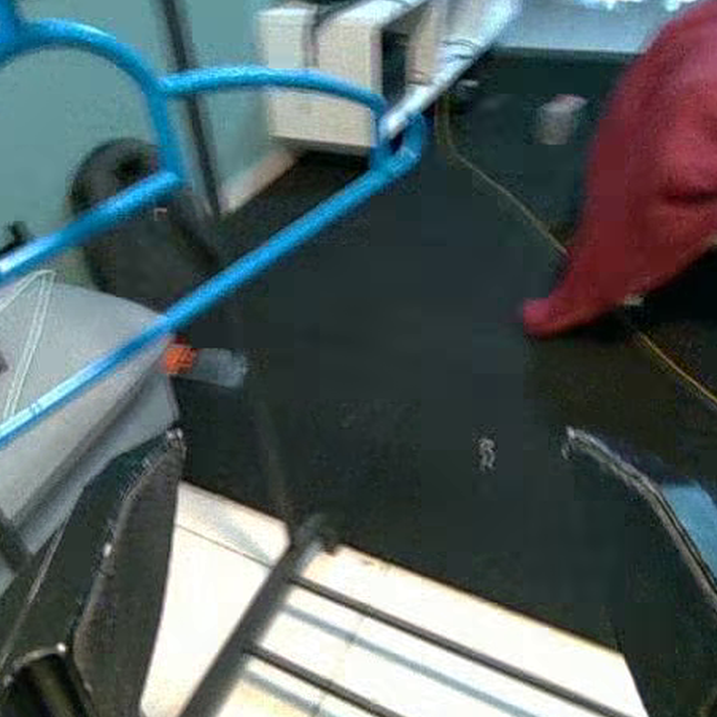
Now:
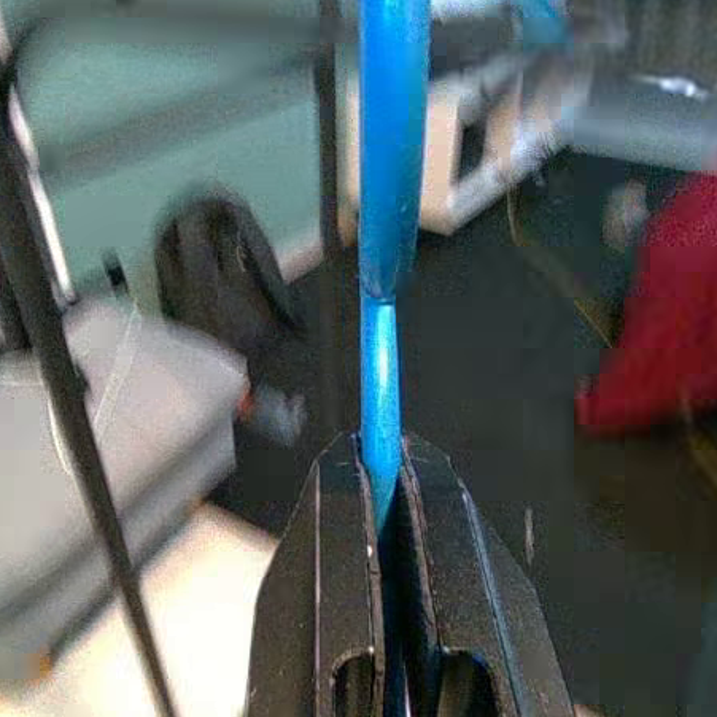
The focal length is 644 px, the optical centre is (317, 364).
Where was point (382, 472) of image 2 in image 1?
moved
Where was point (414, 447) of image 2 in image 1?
on the gripper
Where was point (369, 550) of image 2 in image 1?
on the gripper
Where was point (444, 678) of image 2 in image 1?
on the gripper
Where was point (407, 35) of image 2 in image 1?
moved
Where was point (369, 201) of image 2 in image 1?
moved
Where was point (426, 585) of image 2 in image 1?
on the gripper
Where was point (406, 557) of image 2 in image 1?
on the gripper
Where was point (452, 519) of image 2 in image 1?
on the gripper
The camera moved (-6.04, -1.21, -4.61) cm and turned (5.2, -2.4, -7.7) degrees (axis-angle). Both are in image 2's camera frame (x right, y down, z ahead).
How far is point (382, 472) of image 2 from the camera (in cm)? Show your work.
Same point in image 1: it moved, so can't triangulate
Depth by eye ~ 8.8 cm
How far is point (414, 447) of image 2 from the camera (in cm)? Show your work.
Same point in image 1: it moves with the camera, so can't triangulate
Depth by eye ~ 9.3 cm
